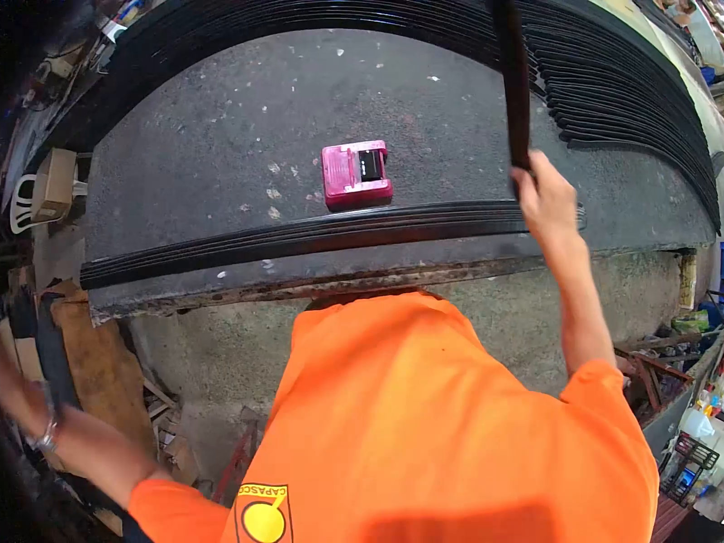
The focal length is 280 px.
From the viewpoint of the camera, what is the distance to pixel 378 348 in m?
0.31

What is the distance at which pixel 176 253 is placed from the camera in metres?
0.46

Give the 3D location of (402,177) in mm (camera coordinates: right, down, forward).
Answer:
(67, -164, 466)

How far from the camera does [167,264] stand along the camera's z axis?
0.46 metres

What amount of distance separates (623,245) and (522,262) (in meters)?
0.34

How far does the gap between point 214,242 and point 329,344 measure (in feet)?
0.98

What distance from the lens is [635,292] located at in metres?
1.31

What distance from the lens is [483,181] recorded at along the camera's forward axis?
46.3cm

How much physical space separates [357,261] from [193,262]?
0.31 meters

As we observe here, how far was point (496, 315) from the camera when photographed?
1335mm

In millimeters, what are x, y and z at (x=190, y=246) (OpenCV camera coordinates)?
(-334, -50, 463)

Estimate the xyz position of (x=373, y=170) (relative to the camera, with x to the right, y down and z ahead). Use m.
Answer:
(0.015, -0.165, 0.437)

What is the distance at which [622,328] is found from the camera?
1353mm

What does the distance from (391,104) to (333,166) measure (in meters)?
0.18

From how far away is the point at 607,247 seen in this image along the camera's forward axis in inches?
18.74

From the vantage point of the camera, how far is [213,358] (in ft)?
4.36
